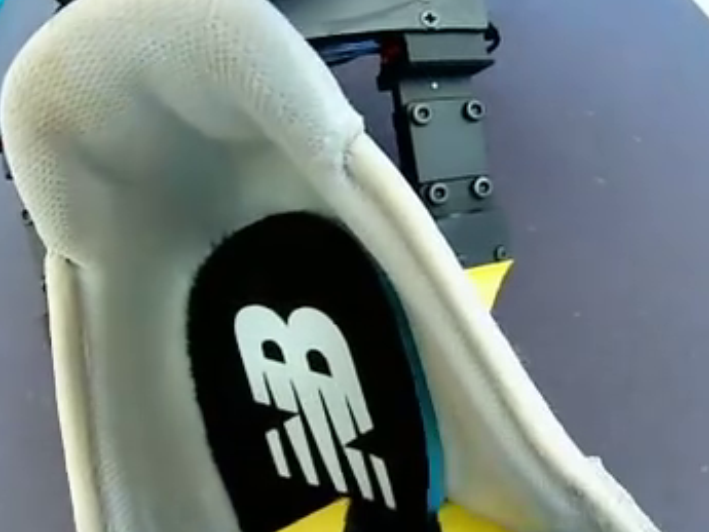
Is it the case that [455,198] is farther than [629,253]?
No

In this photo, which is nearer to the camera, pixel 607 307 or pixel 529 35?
pixel 607 307

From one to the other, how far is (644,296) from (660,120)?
0.380 feet

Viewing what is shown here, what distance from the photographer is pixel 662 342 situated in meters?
0.14

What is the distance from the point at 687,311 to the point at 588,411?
72 millimetres

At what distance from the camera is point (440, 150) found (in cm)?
10.2

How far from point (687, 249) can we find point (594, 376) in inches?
3.41

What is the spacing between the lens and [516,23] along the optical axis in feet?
0.69

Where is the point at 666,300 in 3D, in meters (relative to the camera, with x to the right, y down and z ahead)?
(0.133, 0.010, 0.151)

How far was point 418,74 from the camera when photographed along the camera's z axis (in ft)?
0.32

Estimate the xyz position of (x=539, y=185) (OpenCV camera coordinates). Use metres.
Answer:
(0.076, -0.036, 0.169)

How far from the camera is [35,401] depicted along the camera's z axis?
13.7cm

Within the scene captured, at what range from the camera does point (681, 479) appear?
0.12m

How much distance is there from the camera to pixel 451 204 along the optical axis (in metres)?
0.10

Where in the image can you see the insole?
[307, 387]

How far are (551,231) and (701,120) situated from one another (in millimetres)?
159

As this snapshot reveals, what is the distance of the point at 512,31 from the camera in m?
0.21

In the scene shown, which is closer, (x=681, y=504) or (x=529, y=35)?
(x=681, y=504)
